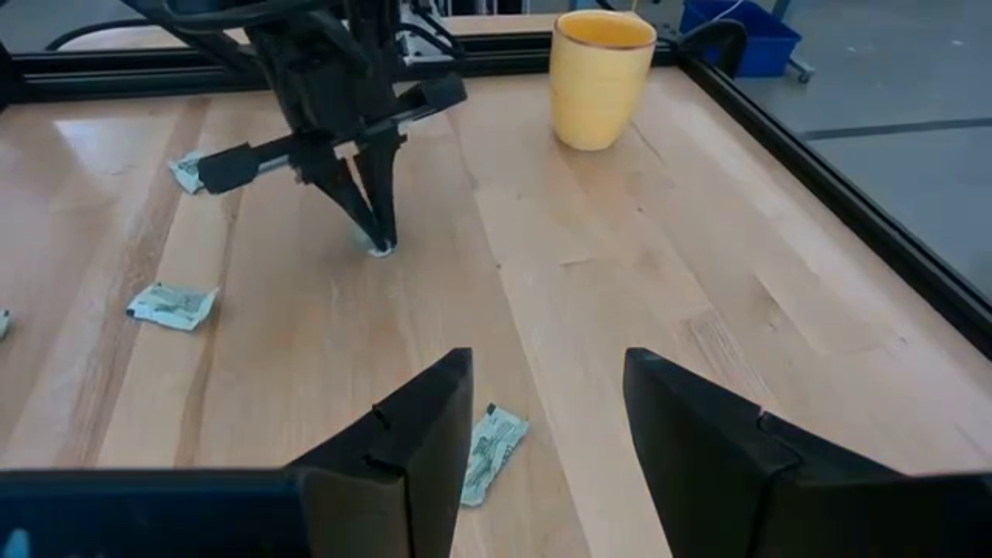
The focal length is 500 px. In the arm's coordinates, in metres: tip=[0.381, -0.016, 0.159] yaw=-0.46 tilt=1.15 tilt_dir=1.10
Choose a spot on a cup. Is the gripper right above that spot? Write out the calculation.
Cup: at (605, 56)
Spot straight below the gripper: below the picture
Error right in the picture ~ 0.075 m
Error up in the picture ~ 0.347 m
Picture right, in the arm's axes = (cos(yaw), sin(yaw)) = (cos(-0.46), sin(-0.46)) = (0.896, -0.444)
Picture up, in the arm's axes = (-sin(yaw), cos(yaw)) = (0.444, 0.896)
Move = error right * picture right + error up * picture up = 0.075 * (0.896, -0.444) + 0.347 * (0.444, 0.896) = (0.221, 0.278) m
Goal = tip + move = (0.381, -0.016) + (0.221, 0.278) = (0.602, 0.262) m
Distance to move = sqrt(0.221**2 + 0.278**2) = 0.355 m
Lined up (within 0.02 m)? 0.355 >= 0.02, so no
